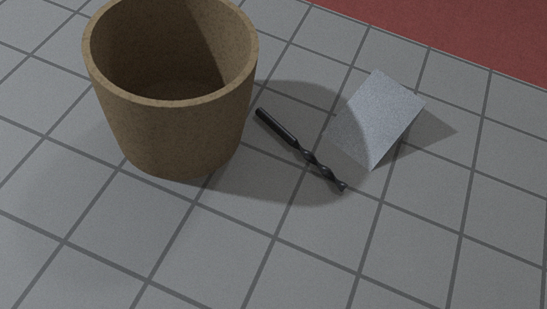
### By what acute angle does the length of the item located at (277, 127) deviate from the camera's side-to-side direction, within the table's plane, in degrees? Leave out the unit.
46

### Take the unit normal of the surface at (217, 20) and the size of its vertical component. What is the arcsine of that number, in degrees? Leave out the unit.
2

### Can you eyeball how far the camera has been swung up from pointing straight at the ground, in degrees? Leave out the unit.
34

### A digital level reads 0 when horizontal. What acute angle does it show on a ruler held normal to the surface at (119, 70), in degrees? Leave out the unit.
4

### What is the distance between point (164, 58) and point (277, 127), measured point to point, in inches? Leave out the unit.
3.4

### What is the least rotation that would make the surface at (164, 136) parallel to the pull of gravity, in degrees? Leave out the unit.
3

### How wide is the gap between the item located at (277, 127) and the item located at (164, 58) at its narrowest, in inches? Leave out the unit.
0.4

